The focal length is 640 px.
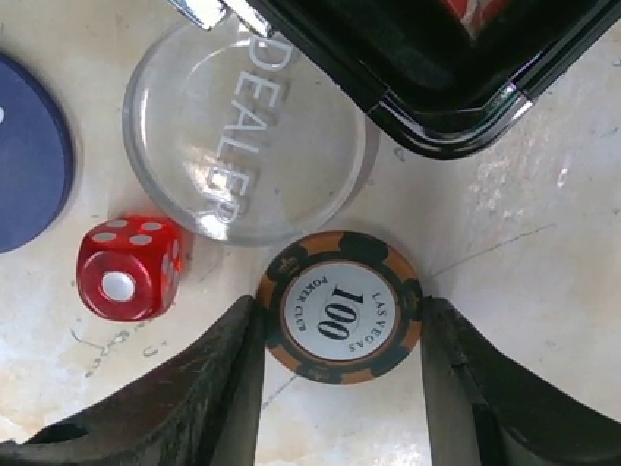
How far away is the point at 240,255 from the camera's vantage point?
0.485 ft

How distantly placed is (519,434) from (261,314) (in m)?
0.083

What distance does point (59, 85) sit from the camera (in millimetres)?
136

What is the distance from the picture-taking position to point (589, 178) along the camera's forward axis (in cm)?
13.5

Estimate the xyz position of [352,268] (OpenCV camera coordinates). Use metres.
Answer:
(0.010, 0.008, 0.145)

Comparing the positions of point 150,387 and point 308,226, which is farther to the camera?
point 308,226

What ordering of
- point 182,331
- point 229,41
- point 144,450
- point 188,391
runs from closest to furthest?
point 144,450 < point 188,391 < point 229,41 < point 182,331

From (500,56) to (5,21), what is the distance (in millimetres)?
99

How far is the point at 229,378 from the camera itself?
10.0 cm

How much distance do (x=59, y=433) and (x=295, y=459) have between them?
104 mm

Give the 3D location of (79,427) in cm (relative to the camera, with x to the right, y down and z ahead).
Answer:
(-2.7, 2.3, 7.8)

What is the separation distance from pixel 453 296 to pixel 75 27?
101 millimetres

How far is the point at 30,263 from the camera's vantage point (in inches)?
6.02

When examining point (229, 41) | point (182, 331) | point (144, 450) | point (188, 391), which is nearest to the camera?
point (144, 450)

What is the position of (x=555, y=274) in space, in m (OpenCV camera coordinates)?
(0.058, 0.010, 0.145)

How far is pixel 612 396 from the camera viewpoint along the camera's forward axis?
15.6 cm

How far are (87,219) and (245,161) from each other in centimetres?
4.0

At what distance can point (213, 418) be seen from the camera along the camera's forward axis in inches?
3.39

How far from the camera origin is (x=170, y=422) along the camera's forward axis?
0.078 m

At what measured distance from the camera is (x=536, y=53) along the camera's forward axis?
0.306ft

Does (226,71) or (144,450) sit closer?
(144,450)

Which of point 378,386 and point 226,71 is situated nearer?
point 226,71

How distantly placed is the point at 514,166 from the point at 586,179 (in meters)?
0.017
